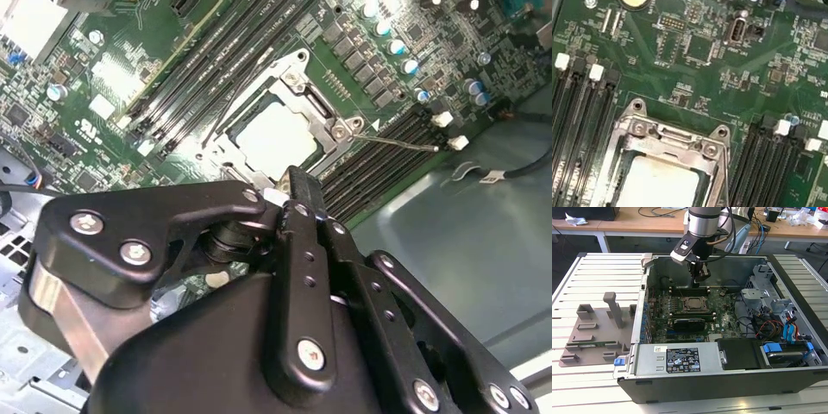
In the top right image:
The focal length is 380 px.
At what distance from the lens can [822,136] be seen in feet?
0.856

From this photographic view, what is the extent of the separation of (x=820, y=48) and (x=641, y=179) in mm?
142

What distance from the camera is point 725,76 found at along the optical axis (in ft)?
0.816

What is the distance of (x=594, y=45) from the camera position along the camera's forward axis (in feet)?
0.769

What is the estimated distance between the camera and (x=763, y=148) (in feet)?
0.825

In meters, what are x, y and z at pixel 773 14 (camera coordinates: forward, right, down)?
(0.251, 0.052, -0.056)

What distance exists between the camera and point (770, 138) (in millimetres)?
250

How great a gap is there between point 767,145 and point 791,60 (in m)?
0.057

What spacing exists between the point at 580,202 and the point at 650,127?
6.6 centimetres

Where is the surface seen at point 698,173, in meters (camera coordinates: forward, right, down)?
(0.243, 0.005, 0.044)

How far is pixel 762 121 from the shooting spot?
0.244 metres

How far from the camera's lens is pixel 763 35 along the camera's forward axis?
0.251 meters

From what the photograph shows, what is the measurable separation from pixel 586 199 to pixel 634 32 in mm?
111

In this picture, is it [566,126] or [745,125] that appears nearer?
[566,126]

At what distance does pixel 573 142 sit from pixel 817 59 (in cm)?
16.5

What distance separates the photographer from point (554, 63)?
23.1 cm

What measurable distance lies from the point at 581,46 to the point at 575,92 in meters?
0.029

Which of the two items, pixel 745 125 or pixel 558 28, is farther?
pixel 745 125

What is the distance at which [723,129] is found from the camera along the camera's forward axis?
0.250 m

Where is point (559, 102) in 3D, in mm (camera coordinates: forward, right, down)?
(230, -81, -1)
